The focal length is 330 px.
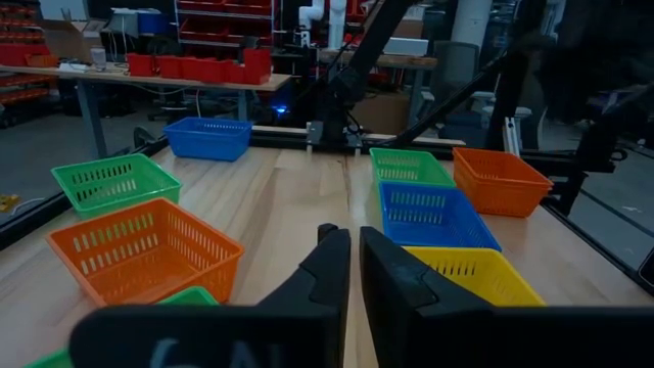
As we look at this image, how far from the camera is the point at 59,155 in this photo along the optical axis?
2.986 m

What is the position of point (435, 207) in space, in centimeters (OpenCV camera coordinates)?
(15.3, 2.7, 47.5)

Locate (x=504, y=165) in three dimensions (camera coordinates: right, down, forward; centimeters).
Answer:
(32.5, -4.3, 61.3)

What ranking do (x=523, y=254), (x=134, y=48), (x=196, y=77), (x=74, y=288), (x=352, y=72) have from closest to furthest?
(x=74, y=288) → (x=523, y=254) → (x=352, y=72) → (x=196, y=77) → (x=134, y=48)

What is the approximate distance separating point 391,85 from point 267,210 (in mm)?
2591

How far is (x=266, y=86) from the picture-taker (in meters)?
2.049

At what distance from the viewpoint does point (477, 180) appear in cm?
50.8

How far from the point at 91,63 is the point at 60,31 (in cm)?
31.4

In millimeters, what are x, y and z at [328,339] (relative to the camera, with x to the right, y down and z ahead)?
(0, 16, 34)

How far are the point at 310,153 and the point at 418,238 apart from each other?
0.373 m

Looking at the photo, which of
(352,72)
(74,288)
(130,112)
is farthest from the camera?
(130,112)

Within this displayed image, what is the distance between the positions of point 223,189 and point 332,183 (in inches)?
7.48

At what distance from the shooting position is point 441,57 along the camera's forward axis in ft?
7.686

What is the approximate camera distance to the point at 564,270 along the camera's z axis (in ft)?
1.334

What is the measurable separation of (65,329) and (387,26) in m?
0.629

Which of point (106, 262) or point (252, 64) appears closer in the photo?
point (106, 262)

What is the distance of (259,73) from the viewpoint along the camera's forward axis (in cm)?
203.9

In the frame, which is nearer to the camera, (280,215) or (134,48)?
(280,215)

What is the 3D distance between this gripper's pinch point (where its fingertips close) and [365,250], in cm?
1.8

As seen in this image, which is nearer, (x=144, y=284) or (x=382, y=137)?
(x=144, y=284)

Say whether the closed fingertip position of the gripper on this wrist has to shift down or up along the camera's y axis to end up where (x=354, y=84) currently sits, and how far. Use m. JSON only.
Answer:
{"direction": "up", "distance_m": 0.229}

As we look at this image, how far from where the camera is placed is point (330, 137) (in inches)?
29.52

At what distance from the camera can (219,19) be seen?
11.481 ft

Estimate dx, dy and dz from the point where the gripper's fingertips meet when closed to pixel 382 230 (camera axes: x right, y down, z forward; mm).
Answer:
(64, 40, 350)

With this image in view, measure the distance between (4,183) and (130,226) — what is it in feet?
9.942

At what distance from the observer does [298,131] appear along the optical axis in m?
0.845

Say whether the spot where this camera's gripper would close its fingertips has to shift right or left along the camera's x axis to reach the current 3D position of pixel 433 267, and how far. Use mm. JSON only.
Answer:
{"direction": "right", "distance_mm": 89}
